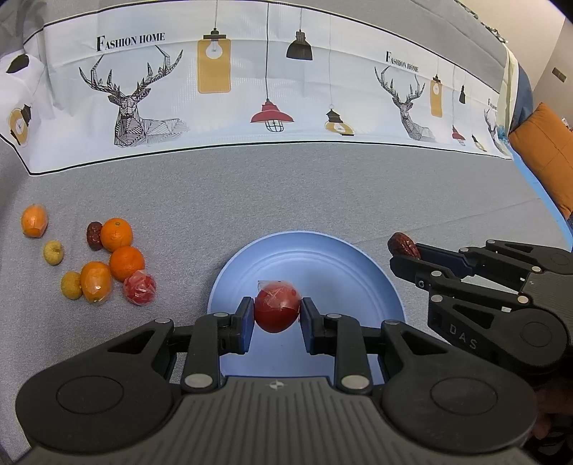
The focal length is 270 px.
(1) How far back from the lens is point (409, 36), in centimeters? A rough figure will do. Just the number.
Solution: 47
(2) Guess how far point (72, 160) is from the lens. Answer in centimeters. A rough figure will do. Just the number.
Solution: 31
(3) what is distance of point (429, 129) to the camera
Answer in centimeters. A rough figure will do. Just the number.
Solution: 61
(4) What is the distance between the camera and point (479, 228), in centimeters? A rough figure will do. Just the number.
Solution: 42
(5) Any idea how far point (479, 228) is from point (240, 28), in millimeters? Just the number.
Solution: 599
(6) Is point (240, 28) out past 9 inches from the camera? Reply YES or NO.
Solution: YES.
